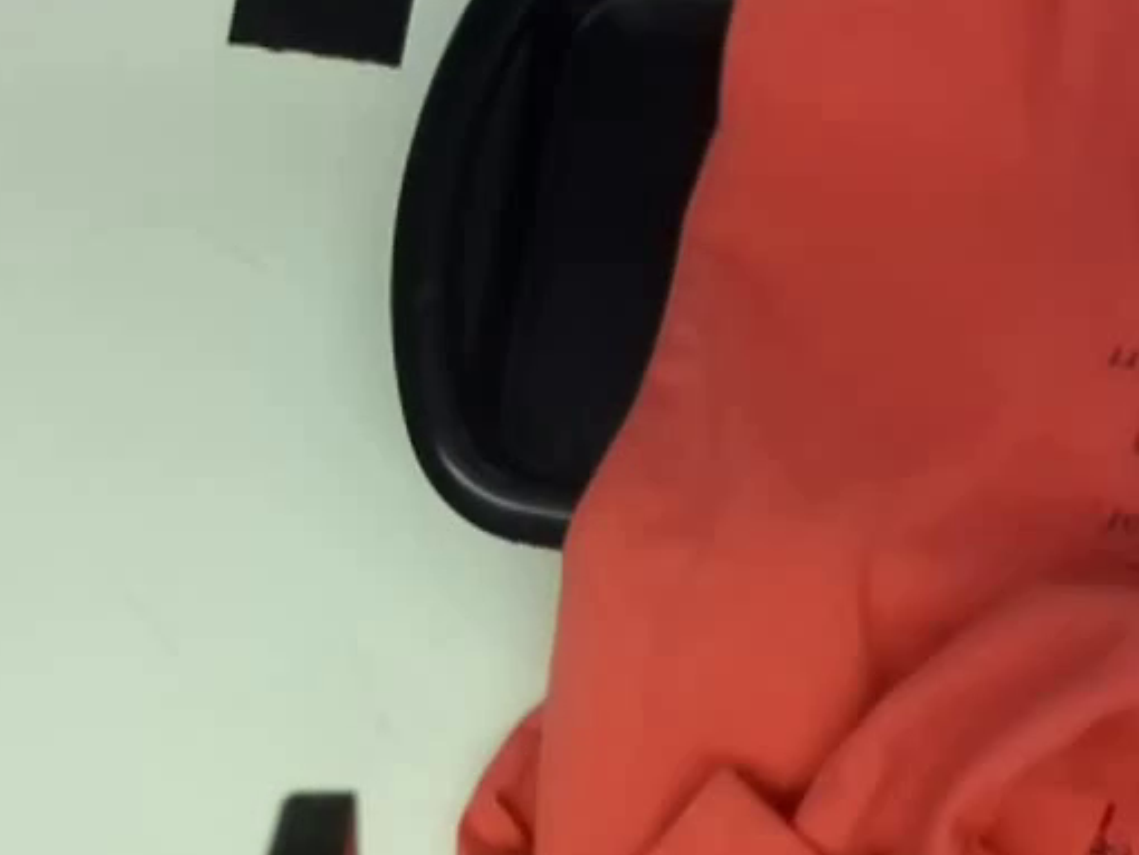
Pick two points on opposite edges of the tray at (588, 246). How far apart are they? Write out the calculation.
Actual size ≈ 6.8 cm
Edge pixels: (409, 152), (679, 224)
Size in pixels = √((679 - 409)² + (224 - 152)²) = 279 px
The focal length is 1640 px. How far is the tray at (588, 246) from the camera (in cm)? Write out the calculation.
Distance from the camera = focal length × actual size / size in pixels = 1640 × 6.8 / 279 = 40.0 cm
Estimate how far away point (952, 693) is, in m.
0.34
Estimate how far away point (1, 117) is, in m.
0.46
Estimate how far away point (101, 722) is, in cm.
45.1
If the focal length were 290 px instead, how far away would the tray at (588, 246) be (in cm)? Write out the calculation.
Distance from the camera = focal length × actual size / size in pixels = 290 × 6.8 / 279 = 7.1 cm
